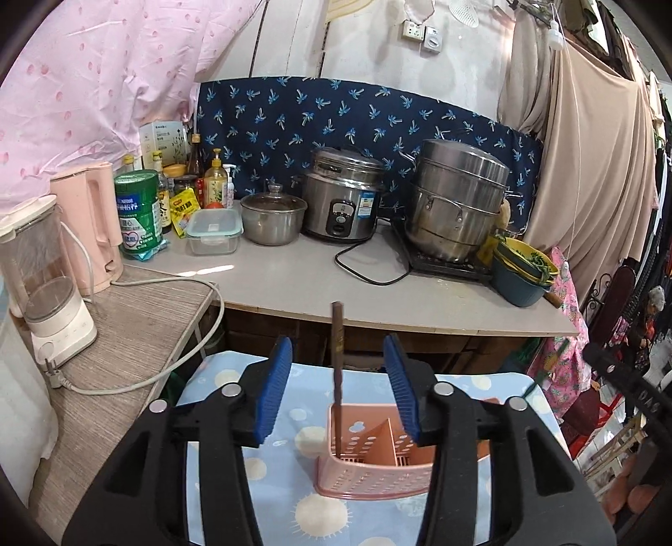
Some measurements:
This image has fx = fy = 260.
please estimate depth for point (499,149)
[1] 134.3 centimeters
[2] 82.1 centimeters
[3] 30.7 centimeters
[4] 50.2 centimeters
2
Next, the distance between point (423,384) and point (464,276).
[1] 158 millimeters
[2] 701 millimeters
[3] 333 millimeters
2
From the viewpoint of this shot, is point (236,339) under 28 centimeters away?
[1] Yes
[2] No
2
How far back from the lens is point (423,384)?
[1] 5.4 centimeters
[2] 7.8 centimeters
2
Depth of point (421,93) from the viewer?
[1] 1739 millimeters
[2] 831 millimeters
2
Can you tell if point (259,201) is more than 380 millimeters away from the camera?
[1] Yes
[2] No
1
